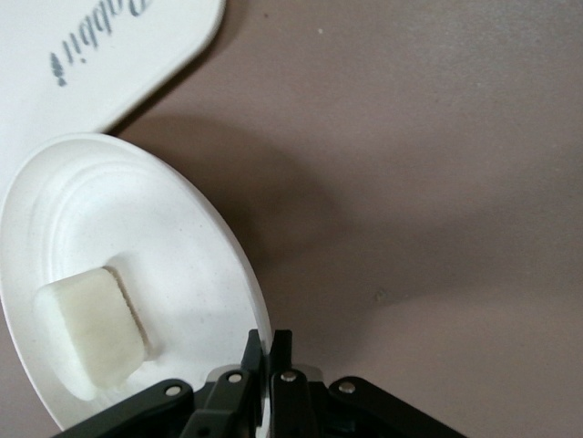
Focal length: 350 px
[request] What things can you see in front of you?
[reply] White plate, pale block, white board-like item with lettering, black gripper.
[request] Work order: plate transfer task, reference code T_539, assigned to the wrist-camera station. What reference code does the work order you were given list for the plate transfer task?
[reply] The reference code is T_539.
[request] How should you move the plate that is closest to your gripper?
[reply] Keep it level and steady.
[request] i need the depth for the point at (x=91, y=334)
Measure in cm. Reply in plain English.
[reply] It's about 17.2 centimeters away.
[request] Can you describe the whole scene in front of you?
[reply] A white plate holding a pale, rounded block sits on a brownish surface, with my black gripper at its edge. In the upper left corner is a flat white item with grey lettering on it. The right side of the surface is mostly empty apart from soft shadows.
